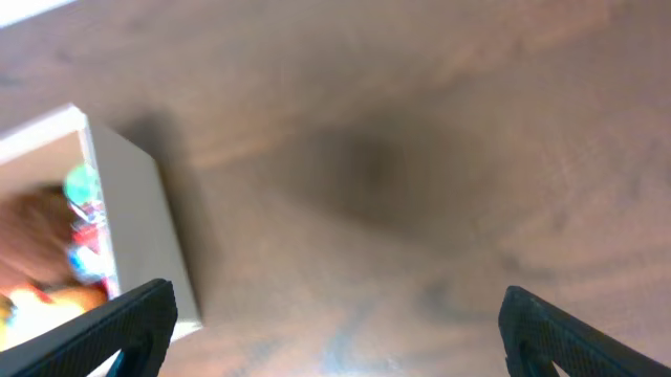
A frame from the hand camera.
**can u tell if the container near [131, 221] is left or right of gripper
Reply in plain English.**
The container near [131, 221] is positioned to the gripper's left.

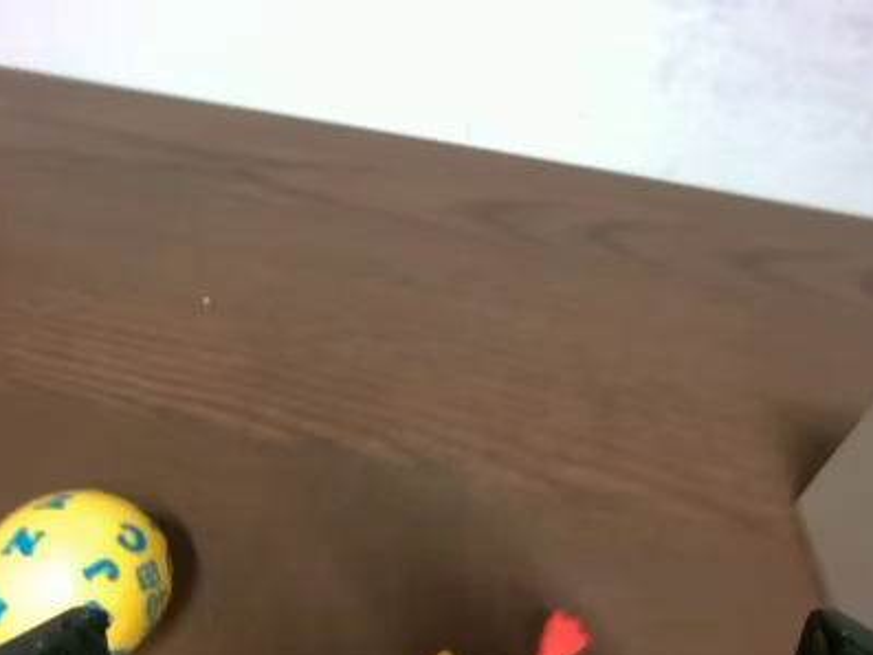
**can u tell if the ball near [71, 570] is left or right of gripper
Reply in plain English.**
The ball near [71, 570] is positioned to the gripper's left.

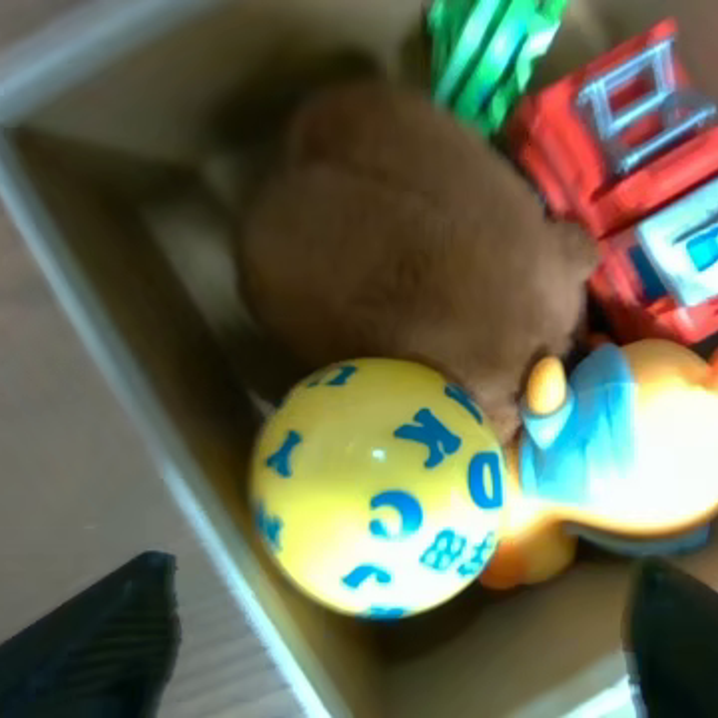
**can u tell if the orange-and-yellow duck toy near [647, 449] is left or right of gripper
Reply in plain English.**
The orange-and-yellow duck toy near [647, 449] is positioned to the gripper's right.

